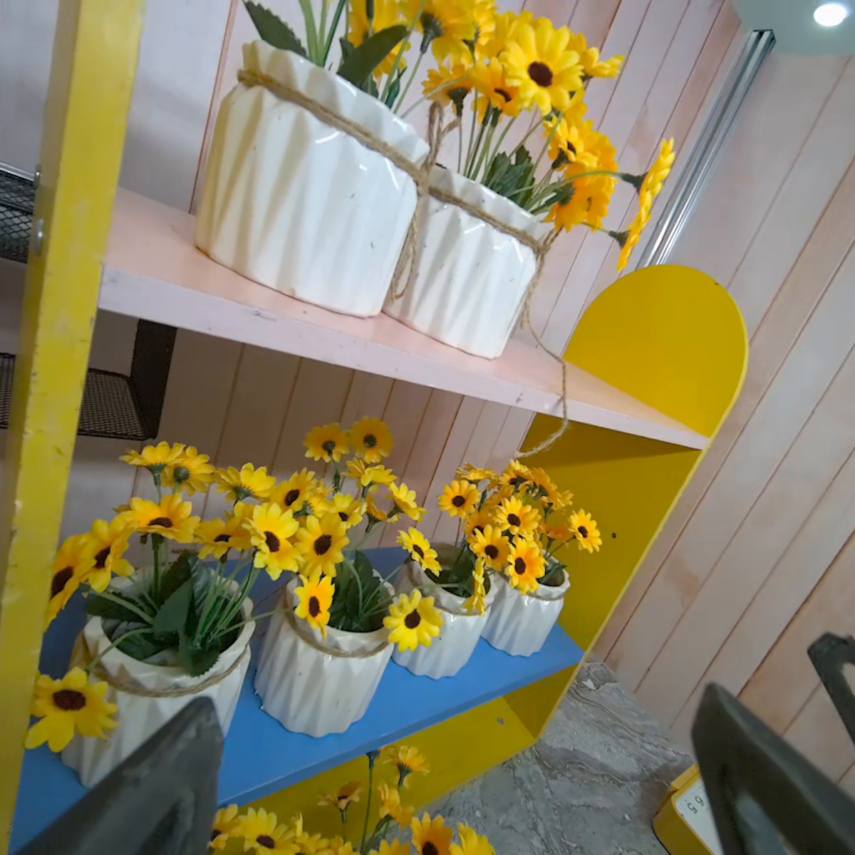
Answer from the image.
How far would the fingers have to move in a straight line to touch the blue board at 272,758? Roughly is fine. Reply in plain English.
The distance from the fingertips to the blue board is 28 cm.
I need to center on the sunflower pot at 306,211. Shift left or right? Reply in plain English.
To line up with the sunflower pot at 306,211, the gripper must shift left.
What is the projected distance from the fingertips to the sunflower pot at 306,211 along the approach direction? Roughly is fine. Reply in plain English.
The axial distance from the jaws to the sunflower pot at 306,211 is 15 cm.
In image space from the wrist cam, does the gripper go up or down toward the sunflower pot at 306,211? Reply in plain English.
To be aimed dead at the sunflower pot at 306,211, I should move in my camera view up.
